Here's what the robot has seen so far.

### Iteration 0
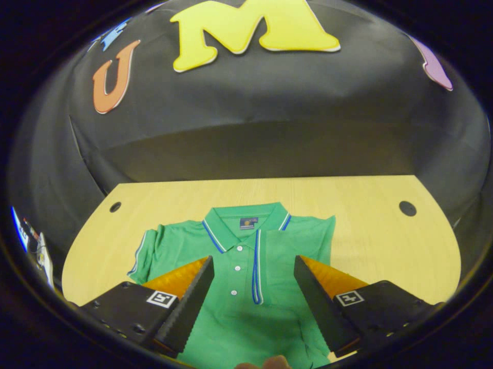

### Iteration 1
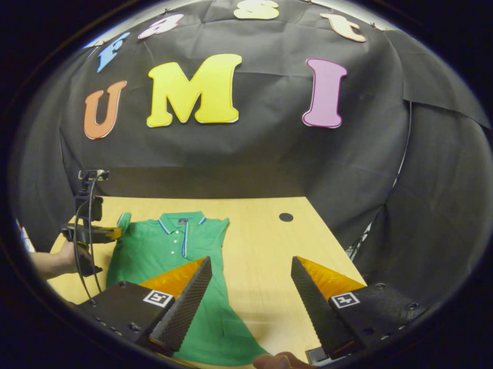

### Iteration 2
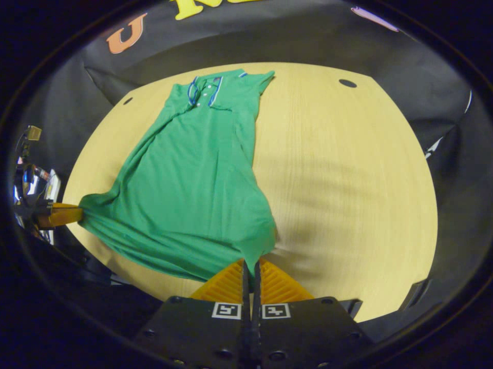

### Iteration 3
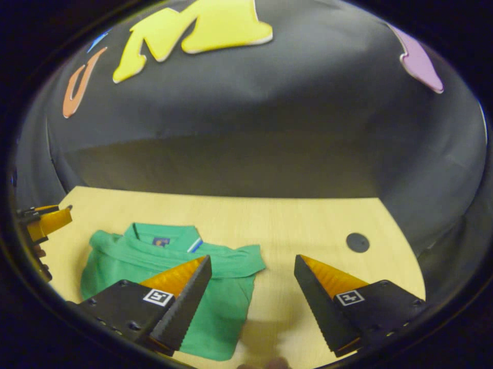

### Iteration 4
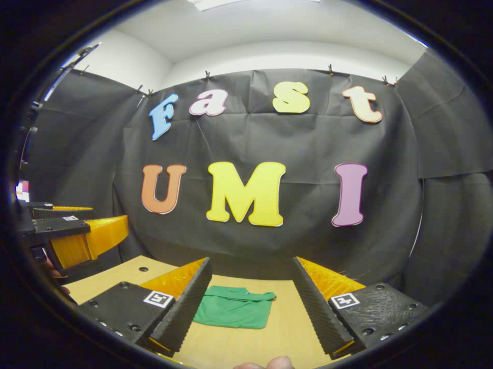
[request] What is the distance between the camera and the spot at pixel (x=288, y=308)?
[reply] 44.7 centimeters
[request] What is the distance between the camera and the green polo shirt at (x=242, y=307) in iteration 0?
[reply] 17.2 centimeters
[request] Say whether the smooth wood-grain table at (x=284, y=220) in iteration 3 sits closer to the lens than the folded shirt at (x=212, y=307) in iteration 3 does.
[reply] no
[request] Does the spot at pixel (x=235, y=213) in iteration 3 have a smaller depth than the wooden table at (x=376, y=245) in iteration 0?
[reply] no
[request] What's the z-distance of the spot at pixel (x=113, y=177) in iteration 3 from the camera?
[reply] 36.1 centimeters
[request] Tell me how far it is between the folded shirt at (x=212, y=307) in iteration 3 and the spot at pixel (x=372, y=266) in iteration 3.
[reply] 27.8 centimeters
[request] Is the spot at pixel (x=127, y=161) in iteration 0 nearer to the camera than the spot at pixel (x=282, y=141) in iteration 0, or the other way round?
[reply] the spot at pixel (x=282, y=141) in iteration 0
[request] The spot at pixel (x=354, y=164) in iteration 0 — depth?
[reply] 34.6 centimeters
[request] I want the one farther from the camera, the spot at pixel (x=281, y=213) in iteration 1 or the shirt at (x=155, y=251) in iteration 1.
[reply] the spot at pixel (x=281, y=213) in iteration 1
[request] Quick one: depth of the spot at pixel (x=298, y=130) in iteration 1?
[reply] 51.6 centimeters
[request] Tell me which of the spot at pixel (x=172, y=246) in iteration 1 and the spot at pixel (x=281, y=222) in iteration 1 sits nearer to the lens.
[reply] the spot at pixel (x=172, y=246) in iteration 1
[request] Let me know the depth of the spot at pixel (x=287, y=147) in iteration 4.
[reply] 71.4 centimeters
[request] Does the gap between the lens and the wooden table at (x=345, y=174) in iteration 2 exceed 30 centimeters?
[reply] no
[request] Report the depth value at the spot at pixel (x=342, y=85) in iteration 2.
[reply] 31.2 centimeters
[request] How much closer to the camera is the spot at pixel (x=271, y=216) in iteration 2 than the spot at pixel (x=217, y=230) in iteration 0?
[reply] 10.0 centimeters
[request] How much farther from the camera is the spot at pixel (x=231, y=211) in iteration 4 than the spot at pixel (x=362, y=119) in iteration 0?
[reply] 47.3 centimeters
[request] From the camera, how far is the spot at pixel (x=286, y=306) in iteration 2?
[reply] 6.0 centimeters
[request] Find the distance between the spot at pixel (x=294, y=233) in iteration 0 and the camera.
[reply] 27.8 centimeters
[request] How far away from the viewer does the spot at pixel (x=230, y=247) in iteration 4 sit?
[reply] 69.2 centimeters
